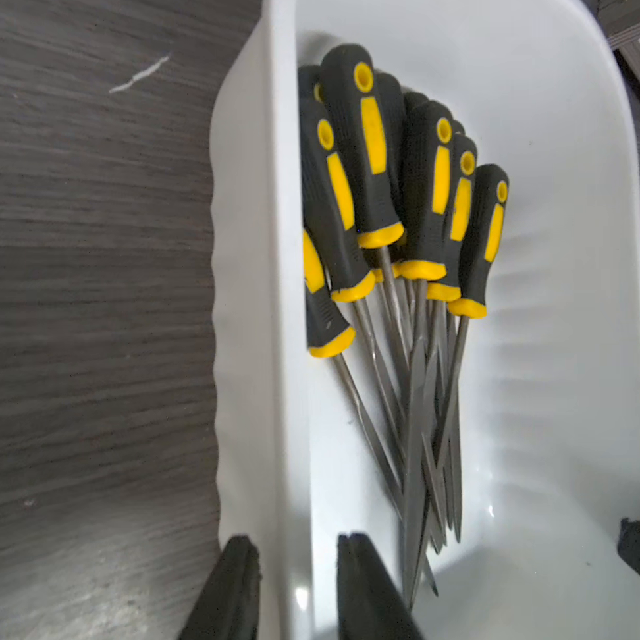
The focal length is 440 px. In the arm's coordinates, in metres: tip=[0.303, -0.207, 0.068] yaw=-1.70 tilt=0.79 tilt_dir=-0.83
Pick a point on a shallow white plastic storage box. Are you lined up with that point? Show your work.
Shallow white plastic storage box: at (540, 624)
Spot straight below the gripper: (200, 498)
Gap right in the picture: about 0.131 m
Gap up in the picture: about -0.059 m
Picture right, in the arm's axes = (cos(yaw), sin(yaw)) = (cos(-1.70), sin(-1.70)) = (-0.129, -0.992)
Picture up, in the arm's axes = (-sin(yaw), cos(yaw)) = (0.992, -0.129)
Move = gap right * picture right + gap up * picture up = 0.131 * (-0.129, -0.992) + (-0.059) * (0.992, -0.129) = (-0.075, -0.122) m
New position = tip + move = (0.303, -0.207) + (-0.075, -0.122) = (0.228, -0.329) m
Distance to move = sqrt((-0.075)^2 + (-0.122)^2) = 0.143 m
Lined up (within 0.02 m)? 0.143 >= 0.02, so no
